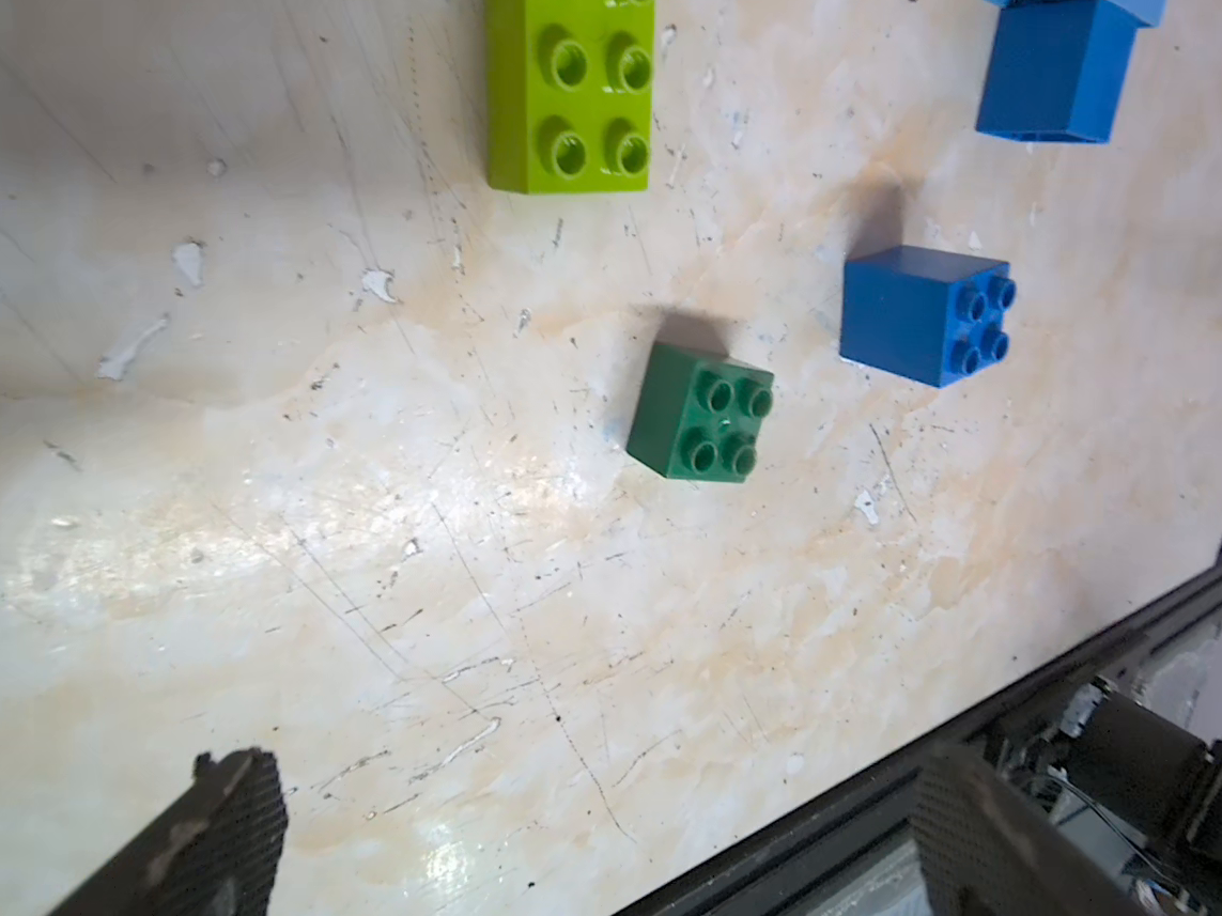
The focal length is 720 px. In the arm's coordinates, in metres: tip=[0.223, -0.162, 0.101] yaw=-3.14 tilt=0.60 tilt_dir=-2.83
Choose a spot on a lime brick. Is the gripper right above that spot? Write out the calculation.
Lime brick: at (572, 4)
Spot straight below the gripper: (379, 519)
Error right in the picture ≈ 0.041 m
Error up in the picture ≈ 0.103 m
Picture right, in the arm's axes = (cos(yaw), sin(yaw)) = (cos(-3.14), sin(-3.14)) = (-1.000, -0.002)
Picture up, in the arm's axes = (-sin(yaw), cos(yaw)) = (0.002, -1.000)
Move = error right · picture right + error up · picture up = 0.041 · (-1.000, -0.002) + 0.103 · (0.002, -1.000) = (-0.041, -0.103) m
New position = tip + move = (0.223, -0.162) + (-0.041, -0.103) = (0.182, -0.265) m
Distance to move = √((-0.041)² + (-0.103)²) = 0.111 m
Lined up (within 0.02 m)? 0.111 ≥ 0.02, so no
